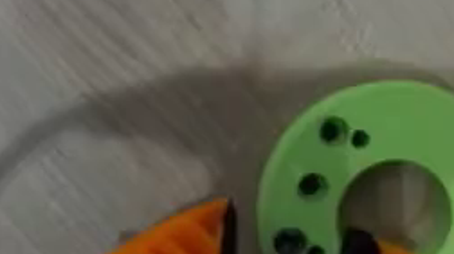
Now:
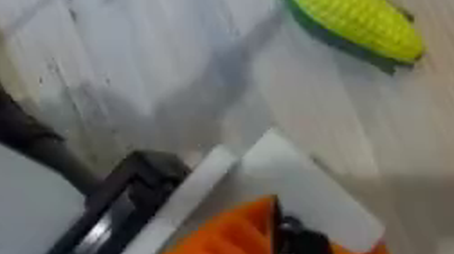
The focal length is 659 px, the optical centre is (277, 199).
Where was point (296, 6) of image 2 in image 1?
out of view
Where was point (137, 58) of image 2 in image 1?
out of view
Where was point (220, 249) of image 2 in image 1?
on the gripper
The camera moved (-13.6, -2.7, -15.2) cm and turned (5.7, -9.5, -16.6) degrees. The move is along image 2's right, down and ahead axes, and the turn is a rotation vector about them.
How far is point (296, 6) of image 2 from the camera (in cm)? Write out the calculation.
Match in image 1: out of view, so can't triangulate
Depth by eye ≈ 36.8 cm
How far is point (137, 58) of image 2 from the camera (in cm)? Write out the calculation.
Match in image 1: out of view, so can't triangulate
Depth by eye ≈ 40.3 cm
